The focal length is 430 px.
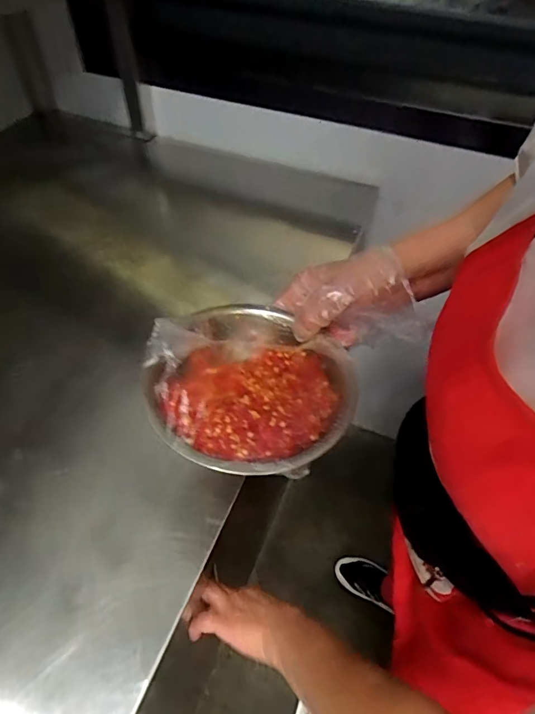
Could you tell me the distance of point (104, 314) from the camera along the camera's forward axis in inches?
42.46

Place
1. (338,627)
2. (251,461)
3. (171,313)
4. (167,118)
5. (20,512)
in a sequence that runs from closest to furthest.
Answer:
(251,461)
(20,512)
(167,118)
(338,627)
(171,313)

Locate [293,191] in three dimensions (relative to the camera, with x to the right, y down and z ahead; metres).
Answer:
(0.057, -0.363, 0.955)

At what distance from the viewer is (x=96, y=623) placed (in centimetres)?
35.4

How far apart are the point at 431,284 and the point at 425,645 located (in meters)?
0.472

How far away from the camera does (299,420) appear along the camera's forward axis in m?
0.322

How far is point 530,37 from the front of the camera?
1.070m

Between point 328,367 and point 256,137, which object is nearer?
point 328,367

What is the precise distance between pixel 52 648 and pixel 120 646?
0.052 meters

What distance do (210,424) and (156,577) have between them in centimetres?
16.8

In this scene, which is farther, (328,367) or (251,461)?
(328,367)

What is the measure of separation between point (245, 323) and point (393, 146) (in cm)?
84.2

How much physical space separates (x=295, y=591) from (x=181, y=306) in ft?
2.533

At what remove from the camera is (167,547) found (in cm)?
39.9

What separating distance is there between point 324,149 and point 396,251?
682mm

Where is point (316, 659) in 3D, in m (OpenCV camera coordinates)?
(0.038, 0.234, 0.335)

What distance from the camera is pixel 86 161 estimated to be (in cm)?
79.2

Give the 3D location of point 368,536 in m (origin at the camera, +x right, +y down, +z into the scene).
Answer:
(0.256, 0.454, 1.095)

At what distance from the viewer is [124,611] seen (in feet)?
1.186

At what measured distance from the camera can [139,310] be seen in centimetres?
111.4

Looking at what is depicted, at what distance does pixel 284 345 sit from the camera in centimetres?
37.7

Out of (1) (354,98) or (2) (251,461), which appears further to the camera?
(1) (354,98)

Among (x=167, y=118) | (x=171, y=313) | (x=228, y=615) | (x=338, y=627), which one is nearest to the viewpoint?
(x=228, y=615)
